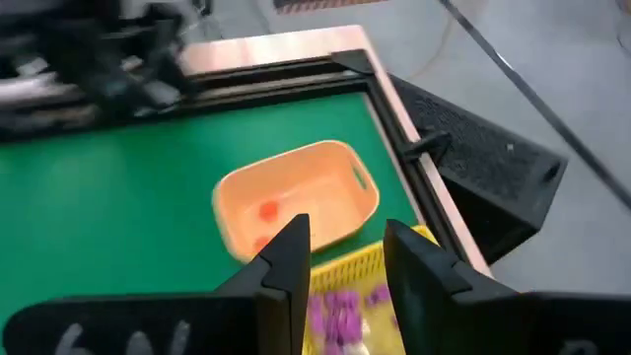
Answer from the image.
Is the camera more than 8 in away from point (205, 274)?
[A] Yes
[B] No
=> A
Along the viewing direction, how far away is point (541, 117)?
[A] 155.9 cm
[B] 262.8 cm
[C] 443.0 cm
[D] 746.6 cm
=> A
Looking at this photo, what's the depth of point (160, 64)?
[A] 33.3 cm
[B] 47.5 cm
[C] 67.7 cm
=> A
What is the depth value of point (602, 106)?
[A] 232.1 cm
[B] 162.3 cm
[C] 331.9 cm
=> B
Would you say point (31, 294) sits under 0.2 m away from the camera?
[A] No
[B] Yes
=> A
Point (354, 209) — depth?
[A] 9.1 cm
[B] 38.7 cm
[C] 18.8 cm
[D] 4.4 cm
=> B
